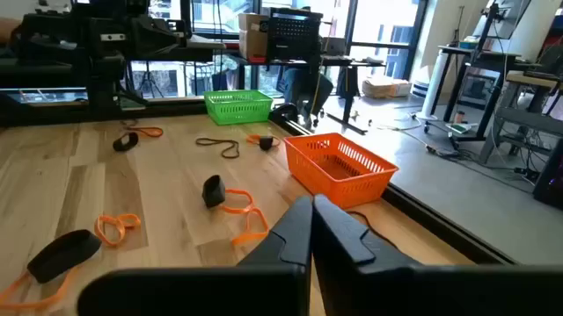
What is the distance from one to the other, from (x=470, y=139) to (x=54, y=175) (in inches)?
138.89

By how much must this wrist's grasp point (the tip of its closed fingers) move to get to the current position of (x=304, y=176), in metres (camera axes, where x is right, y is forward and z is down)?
(0.015, 0.319, 0.010)

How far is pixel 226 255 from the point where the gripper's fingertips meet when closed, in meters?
0.221

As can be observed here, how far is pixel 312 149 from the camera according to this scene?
49.0 cm

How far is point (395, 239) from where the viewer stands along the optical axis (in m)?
0.346

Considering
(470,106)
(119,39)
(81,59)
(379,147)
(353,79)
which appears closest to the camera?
(119,39)

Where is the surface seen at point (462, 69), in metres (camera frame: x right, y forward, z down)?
(2.004, 3.238, -1.015)

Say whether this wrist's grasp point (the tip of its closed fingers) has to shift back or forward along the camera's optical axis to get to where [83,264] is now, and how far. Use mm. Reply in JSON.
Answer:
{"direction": "forward", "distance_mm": 163}

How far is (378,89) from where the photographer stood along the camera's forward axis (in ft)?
15.726

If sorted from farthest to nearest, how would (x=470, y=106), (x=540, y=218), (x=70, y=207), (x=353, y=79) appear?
(x=470, y=106), (x=353, y=79), (x=540, y=218), (x=70, y=207)

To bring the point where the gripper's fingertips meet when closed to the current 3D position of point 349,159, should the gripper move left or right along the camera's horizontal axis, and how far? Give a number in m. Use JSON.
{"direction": "right", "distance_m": 0.094}

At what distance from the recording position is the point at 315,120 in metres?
3.323

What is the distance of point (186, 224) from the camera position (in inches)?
13.39

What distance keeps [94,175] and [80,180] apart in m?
0.019

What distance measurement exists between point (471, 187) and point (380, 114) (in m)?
1.937

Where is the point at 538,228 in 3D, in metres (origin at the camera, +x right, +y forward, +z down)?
(1.644, 1.844, 0.464)

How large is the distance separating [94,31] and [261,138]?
1.053 feet

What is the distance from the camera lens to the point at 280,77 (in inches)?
127.38

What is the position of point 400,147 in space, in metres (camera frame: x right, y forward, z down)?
(1.183, 2.969, -0.115)

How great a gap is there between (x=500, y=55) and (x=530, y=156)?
98.8 cm

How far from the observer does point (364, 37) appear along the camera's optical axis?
4725 mm

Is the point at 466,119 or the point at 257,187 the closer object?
the point at 257,187

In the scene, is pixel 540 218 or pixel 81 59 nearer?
pixel 81 59

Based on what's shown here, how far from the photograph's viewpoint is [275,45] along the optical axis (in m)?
2.355

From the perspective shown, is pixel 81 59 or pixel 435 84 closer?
pixel 81 59

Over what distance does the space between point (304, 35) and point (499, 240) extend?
6.614 ft

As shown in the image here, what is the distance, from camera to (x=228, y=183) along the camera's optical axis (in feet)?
1.424
